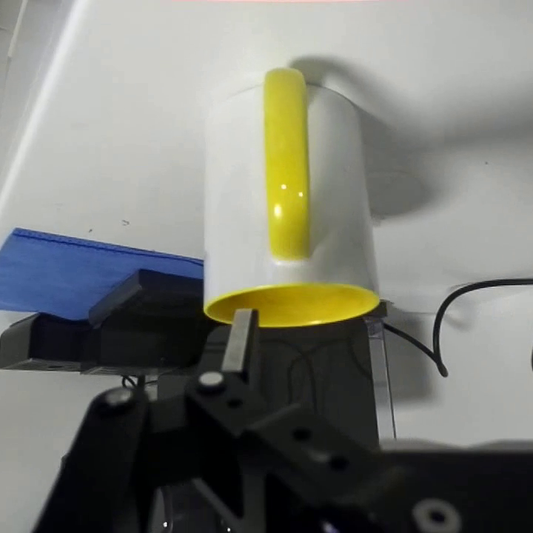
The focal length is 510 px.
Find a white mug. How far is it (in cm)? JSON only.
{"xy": [290, 267], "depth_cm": 19.9}
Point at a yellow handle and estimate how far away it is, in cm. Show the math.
Pixel: (283, 86)
Opposite edges: (284, 68), (289, 259)
Apparent size = √((289 − 284)² + (259 − 68)²) = 191 px
True size ≈ 7.5 cm
Depth = focal length × true size ÷ apparent size = 510 × 7.5 ÷ 191 = 20.0 cm
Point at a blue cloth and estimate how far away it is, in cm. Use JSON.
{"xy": [53, 272], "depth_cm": 46.0}
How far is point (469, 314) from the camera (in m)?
0.69
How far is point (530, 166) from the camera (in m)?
0.32
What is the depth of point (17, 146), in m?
0.28
